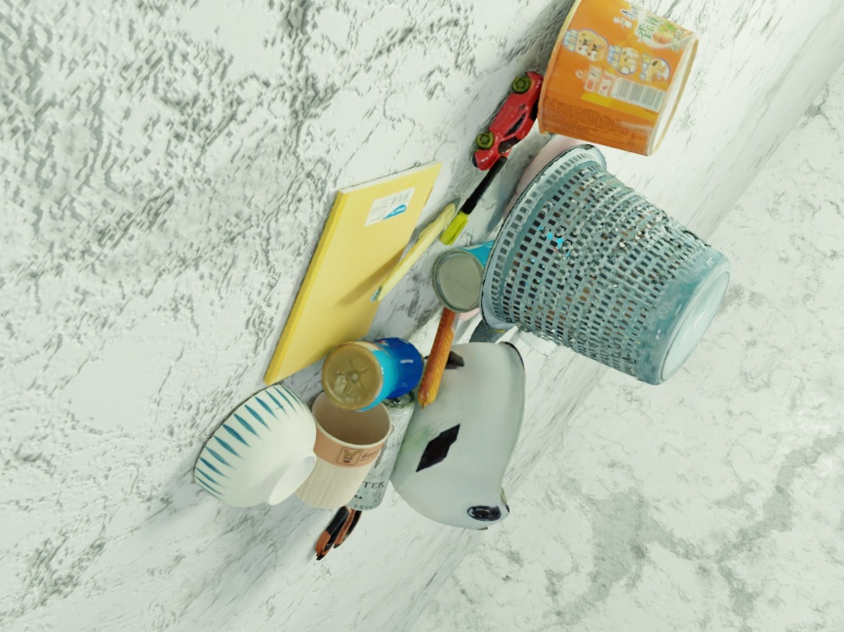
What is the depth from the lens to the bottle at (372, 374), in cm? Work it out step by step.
Opposite edges: (321, 372), (423, 371)
Real size across the line of sight ≈ 10.5 cm
Apparent size = sqrt((423 - 321)^2 + (372 - 371)^2) = 102 px
Focal length ≈ 900 px
Depth = focal length * real size / apparent size = 900 * 10.5 / 102 = 92.6 cm
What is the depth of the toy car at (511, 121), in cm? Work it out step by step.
Opposite edges: (541, 75), (479, 169)
Real size across the line of sight ≈ 10.8 cm
Apparent size = sqrt((541 - 479)^2 + (169 - 75)^2) = 113 px
Depth = focal length * real size / apparent size = 900 * 10.8 / 113 = 86.0 cm
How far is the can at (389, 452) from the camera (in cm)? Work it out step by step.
Opposite edges: (403, 395), (361, 511)
Real size across the line of sight ≈ 13.8 cm
Apparent size = sqrt((403 - 361)^2 + (511 - 395)^2) = 123 px
Depth = focal length * real size / apparent size = 900 * 13.8 / 123 = 101.0 cm
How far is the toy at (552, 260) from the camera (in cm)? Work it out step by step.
Opposite edges: (586, 166), (586, 355)
Real size across the line of sight ≈ 26.0 cm
Apparent size = 355 - 166 = 189 px
Depth = focal length * real size / apparent size = 900 * 26.0 / 189 = 123.8 cm
